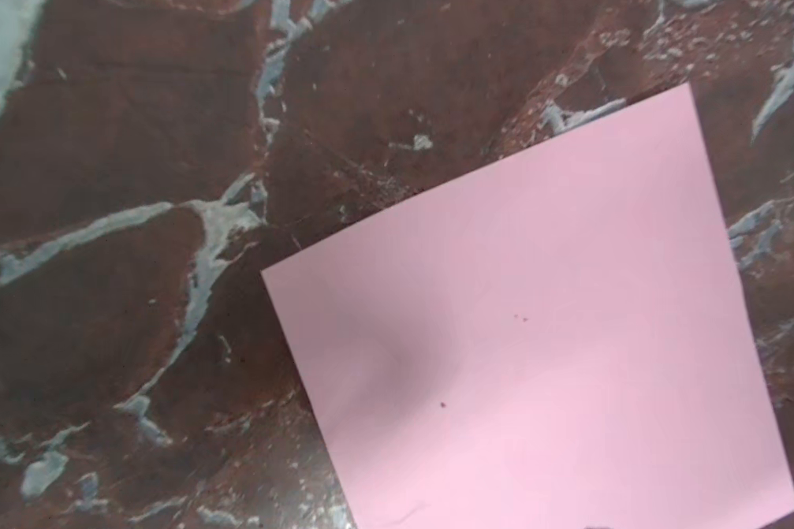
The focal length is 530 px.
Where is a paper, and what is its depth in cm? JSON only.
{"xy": [520, 337], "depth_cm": 14.1}
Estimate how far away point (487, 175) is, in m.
0.137
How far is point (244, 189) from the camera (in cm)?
13.1
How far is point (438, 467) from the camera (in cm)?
14.1
